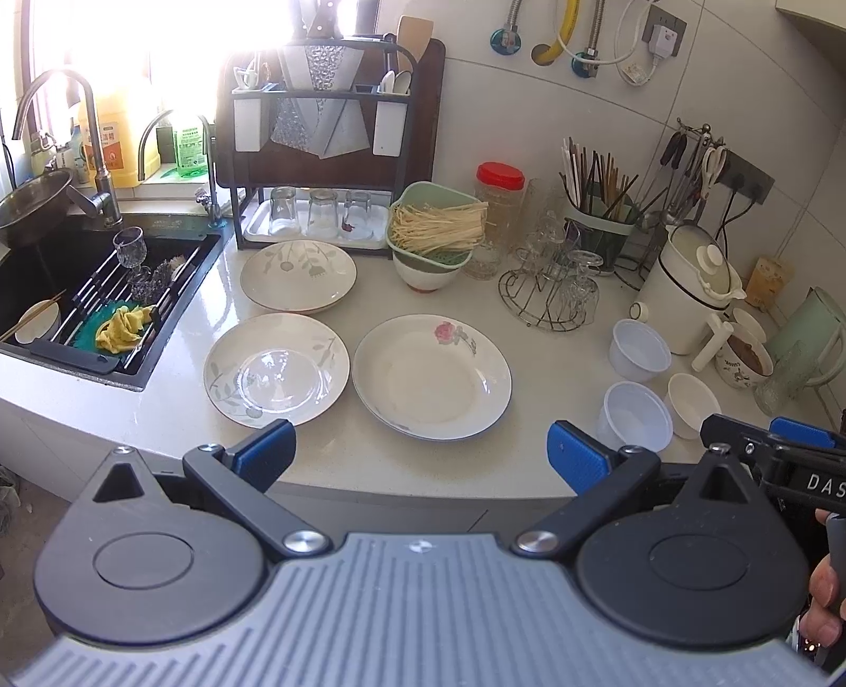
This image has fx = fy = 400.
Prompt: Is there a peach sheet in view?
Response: No.

Prompt: Locate a white pot and estimate the distance from the camera (inches).
Response: (688, 291), 22 inches

Prompt: I'm about to grab the rose plate near (431, 378). How wide is it in inches? Roughly is fine.
Response: 8 inches.

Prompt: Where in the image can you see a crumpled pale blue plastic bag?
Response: Not in frame.

Prompt: Quick one: depth of the small white bowl near (691, 405) in inches? Roughly is fine.
Response: 22 inches.

Prompt: Where in the image can you see a grey-leaf plate?
Response: (278, 370)

